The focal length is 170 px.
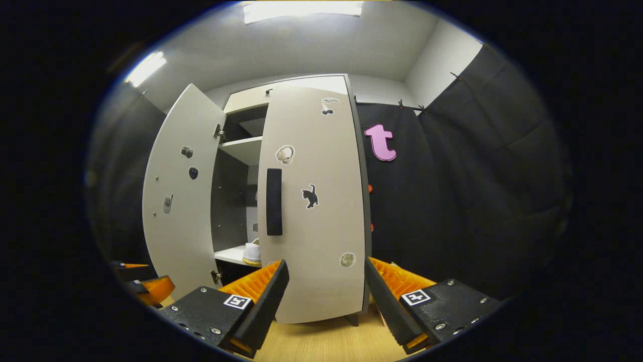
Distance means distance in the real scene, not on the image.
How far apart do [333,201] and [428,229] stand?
775 mm

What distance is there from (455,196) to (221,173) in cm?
123.5

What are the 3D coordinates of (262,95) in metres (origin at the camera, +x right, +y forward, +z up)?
(-0.244, 0.533, 0.418)

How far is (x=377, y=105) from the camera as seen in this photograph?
41.78 inches

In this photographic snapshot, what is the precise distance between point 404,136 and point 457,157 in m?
0.415

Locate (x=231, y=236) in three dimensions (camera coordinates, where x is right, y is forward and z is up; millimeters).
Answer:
(-378, 559, -241)

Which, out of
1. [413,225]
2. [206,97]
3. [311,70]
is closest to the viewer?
[206,97]

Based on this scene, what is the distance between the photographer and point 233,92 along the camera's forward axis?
1.838 feet

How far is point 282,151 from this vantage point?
44.6cm

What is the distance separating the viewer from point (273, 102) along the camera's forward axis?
497 millimetres

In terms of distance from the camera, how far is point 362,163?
1.447ft

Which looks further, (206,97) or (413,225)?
(413,225)

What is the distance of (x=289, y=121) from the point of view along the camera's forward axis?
475mm

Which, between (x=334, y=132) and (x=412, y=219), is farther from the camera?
(x=412, y=219)

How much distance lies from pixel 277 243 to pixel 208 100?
60.5 cm

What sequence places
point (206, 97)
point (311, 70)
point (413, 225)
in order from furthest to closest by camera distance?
point (311, 70)
point (413, 225)
point (206, 97)

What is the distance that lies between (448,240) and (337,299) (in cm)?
82.4

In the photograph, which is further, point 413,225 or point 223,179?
point 413,225

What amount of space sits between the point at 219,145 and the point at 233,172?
16.1 cm

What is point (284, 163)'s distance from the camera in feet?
1.440

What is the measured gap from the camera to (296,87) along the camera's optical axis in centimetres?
52.2

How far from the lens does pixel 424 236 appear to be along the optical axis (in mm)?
784

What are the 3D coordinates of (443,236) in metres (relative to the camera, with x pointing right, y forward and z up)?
(0.766, 0.744, -0.365)
